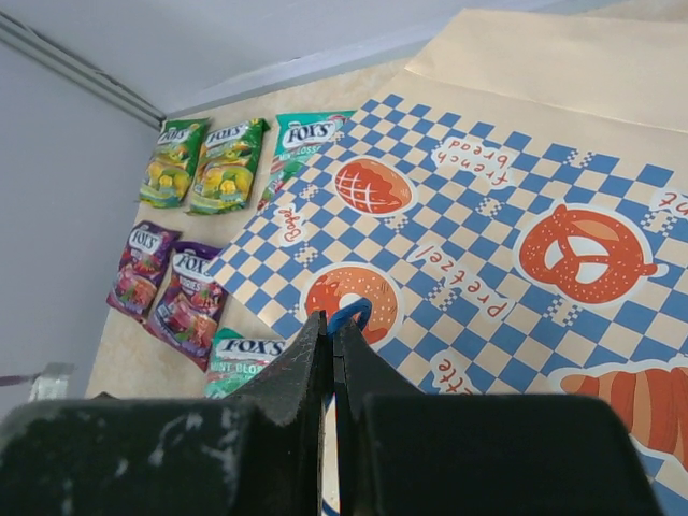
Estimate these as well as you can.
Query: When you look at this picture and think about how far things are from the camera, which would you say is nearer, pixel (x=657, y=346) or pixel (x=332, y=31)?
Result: pixel (x=657, y=346)
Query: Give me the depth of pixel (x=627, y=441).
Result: 0.033 m
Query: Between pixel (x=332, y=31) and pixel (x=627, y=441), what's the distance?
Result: 0.631 m
